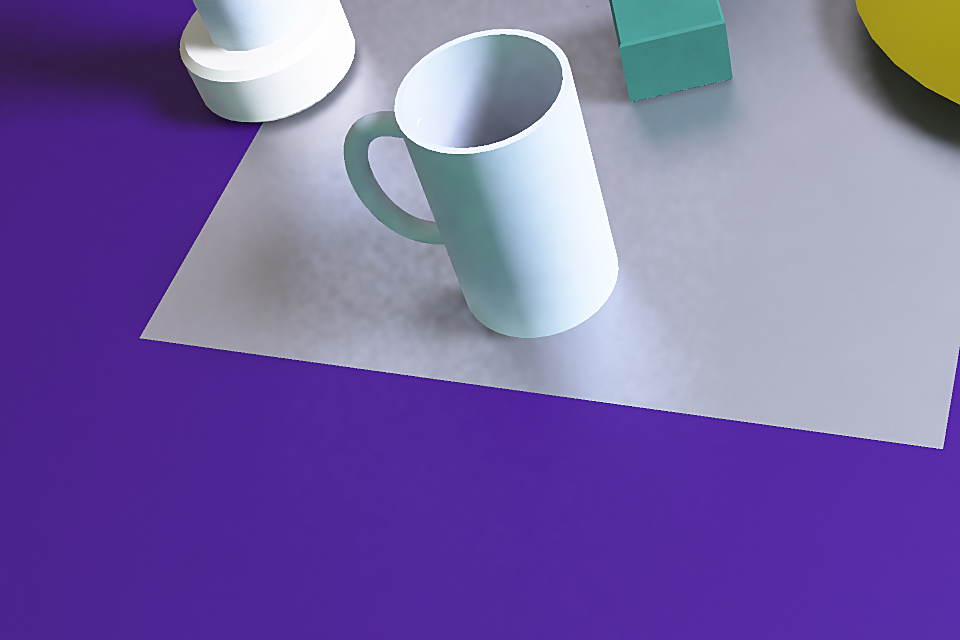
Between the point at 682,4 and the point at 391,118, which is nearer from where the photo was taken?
the point at 391,118

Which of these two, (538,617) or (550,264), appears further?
(550,264)

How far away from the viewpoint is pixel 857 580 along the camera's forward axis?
475 millimetres

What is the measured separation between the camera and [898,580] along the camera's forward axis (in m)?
0.47

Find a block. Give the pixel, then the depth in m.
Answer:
(670,45), 0.625 m

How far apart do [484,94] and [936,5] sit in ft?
0.73

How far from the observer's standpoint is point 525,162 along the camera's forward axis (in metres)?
0.50

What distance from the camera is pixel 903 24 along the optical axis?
0.62 m

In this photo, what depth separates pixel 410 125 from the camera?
53.0 cm

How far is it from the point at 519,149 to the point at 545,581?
156mm

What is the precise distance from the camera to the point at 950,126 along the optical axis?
0.59 meters

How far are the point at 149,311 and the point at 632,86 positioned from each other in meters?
0.24

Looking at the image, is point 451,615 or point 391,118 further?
point 391,118

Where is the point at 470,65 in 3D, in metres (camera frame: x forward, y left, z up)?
(0.545, 0.004, 0.100)

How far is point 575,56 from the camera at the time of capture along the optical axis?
26.79 inches

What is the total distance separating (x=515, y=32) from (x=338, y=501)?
194 millimetres

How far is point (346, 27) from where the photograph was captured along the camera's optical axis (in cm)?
70.8

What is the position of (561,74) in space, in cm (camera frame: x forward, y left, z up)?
(52.3, -3.1, 9.2)
